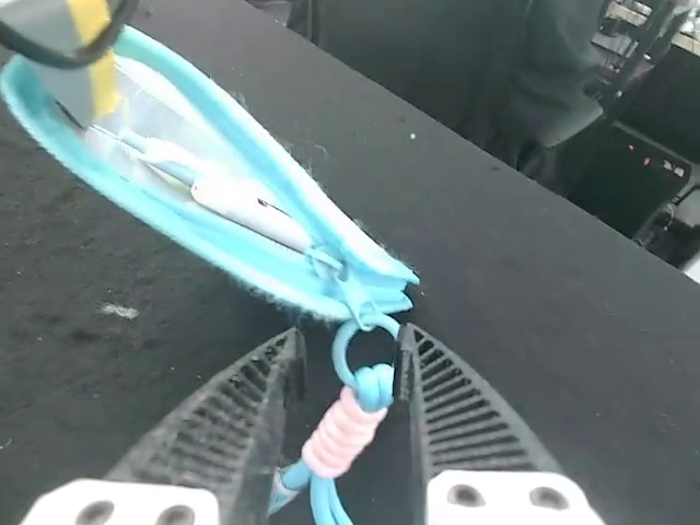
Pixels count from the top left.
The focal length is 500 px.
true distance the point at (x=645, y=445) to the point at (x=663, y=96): 117.1cm.
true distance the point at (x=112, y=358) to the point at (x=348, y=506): 13.0cm.
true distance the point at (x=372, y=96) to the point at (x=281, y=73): 8.5cm.
